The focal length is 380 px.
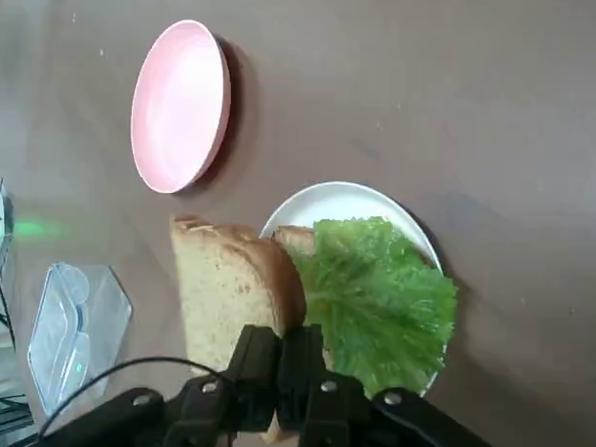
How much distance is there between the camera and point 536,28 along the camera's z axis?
0.723ft

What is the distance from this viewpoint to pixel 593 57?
0.202 m

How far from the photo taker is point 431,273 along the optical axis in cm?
22.2

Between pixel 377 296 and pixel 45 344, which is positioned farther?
pixel 45 344

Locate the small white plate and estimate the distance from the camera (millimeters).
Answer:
(367, 197), 276 millimeters

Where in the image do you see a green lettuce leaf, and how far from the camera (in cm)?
(377, 297), 24.0 cm

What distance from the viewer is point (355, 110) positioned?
0.304m

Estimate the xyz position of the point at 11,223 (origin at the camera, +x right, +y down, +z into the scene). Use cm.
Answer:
(-77.8, 0.0, 103.3)

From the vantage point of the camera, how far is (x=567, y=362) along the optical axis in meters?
0.204

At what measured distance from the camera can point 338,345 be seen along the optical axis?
249mm

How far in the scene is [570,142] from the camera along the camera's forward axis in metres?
0.207

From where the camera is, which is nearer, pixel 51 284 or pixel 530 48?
pixel 530 48

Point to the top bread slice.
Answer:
(229, 293)

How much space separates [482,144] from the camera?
239 millimetres

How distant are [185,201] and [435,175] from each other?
1.015 ft

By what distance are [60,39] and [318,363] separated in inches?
37.17

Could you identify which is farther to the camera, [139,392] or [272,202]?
[272,202]

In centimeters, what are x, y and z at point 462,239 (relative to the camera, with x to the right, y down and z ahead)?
(10.8, 1.0, 24.4)

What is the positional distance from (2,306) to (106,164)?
722 millimetres

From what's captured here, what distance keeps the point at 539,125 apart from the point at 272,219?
20.6 centimetres
